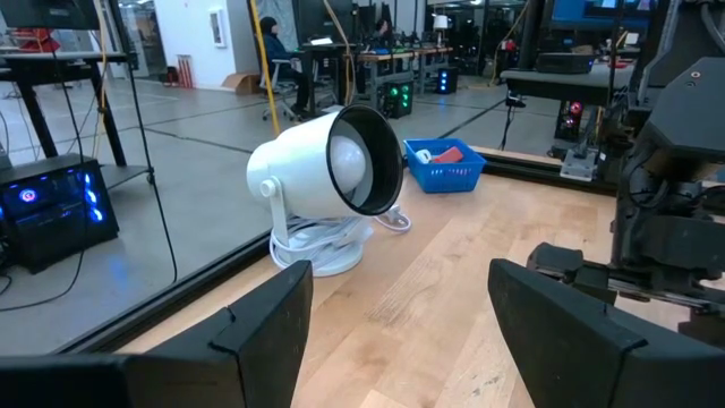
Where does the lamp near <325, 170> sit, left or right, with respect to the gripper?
For the lamp near <325, 170>, it's left.
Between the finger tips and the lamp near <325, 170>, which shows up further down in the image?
The finger tips are further down in the image.
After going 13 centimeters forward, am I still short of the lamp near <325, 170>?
Yes
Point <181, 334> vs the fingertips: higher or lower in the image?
Point <181, 334> is lower in the image.
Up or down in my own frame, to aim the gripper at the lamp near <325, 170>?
Shift down.
